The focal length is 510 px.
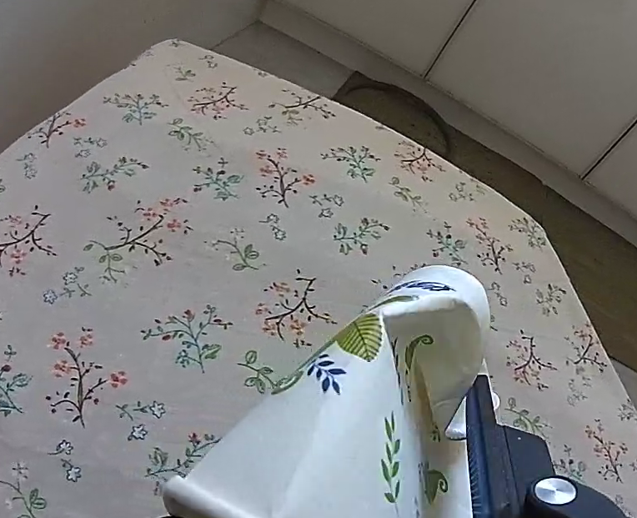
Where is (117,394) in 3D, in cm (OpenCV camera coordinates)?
(-12.3, 7.8, 28.5)

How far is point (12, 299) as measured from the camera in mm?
292

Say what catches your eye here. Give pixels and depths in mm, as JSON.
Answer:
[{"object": "floral tablecloth", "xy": [112, 256], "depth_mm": 337}, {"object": "crushed white paper cup", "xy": [353, 440], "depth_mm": 88}]

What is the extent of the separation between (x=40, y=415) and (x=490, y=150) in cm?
103.7

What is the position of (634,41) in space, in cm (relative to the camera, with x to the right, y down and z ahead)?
(56.3, -41.8, 76.4)

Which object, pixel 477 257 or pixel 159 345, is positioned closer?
pixel 159 345

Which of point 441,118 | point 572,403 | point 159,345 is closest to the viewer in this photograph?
point 159,345

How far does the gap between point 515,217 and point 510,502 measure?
478 millimetres

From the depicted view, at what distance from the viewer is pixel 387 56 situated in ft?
3.300

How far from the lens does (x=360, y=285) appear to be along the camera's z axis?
38.7 centimetres

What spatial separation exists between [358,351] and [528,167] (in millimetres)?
1086

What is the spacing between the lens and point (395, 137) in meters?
0.502

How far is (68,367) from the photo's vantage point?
283 millimetres

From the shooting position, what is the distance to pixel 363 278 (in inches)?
15.45

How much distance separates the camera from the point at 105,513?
242 mm

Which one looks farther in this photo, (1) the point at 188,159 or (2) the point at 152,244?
(1) the point at 188,159

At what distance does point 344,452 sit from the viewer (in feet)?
0.277

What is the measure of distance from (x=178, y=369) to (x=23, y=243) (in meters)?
0.143
